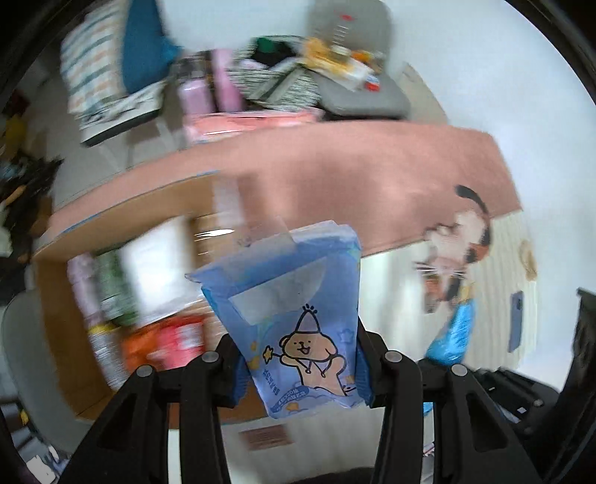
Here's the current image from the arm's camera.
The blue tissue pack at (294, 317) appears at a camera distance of 9.1 centimetres.
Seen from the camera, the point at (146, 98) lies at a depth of 58.6 centimetres.
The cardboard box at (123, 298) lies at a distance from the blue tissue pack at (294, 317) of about 27.2 centimetres.
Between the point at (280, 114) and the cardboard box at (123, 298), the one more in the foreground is the cardboard box at (123, 298).
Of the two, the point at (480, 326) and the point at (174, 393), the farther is the point at (480, 326).
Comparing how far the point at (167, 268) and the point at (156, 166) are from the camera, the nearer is the point at (167, 268).
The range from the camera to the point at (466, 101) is 48.3 centimetres.
